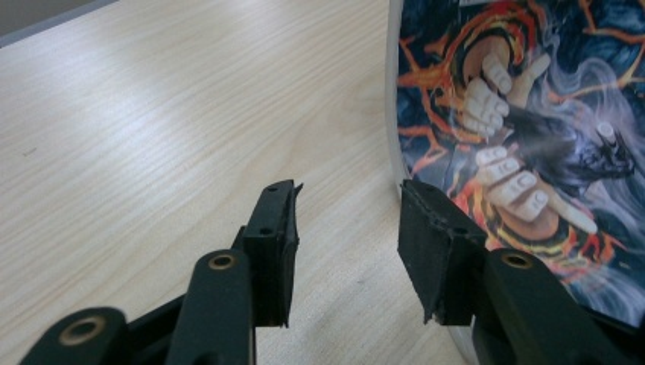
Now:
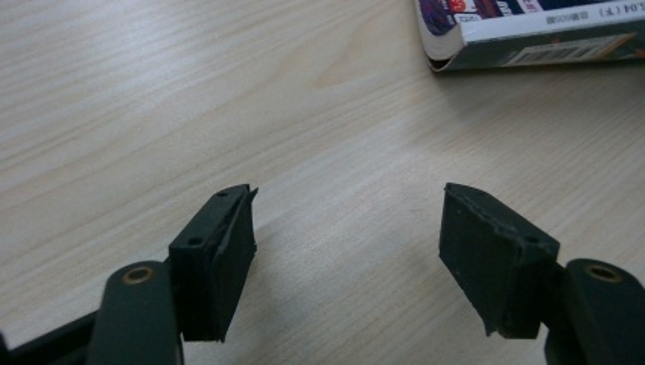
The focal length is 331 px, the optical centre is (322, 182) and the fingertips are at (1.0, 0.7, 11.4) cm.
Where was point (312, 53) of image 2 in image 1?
[264, 163]
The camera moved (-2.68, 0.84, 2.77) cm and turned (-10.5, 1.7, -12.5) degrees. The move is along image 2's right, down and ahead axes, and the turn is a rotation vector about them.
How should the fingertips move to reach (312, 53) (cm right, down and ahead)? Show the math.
Match in image 1: (264, 163)
Lens distortion: small
Corrected for the turn = (264, 163) rotated by (10.5, -1.7, 12.5) degrees = (264, 87)
Shift in x = 264 - 312 = -48 px
Pixels from centre = 264 - 322 = -58 px
Depth = (focal length · move right - pixels from centre · move ahead) / shift = (331 · (-2.68) - (-58) · 2.77) / (-48) = (-887.08 - (-160.66)) / (-48) = -726.42 / (-48) = 15.1 cm
Right of the camera = (x - centre x) · depth / focal length = (312 - 322) · 15.1 / 331 = -0.5 cm
Down from the camera = (y - centre y) · depth / focal length = (53 - 182) · 15.1 / 331 = -5.9 cm
Offset = (right, down, depth) - fingertips = (-0.5, -5.9, 15.1) - (1.0, 0.7, 11.4) = (-1.5, -6.6, 3.7) cm
Would closing now pinch that exact spot? no
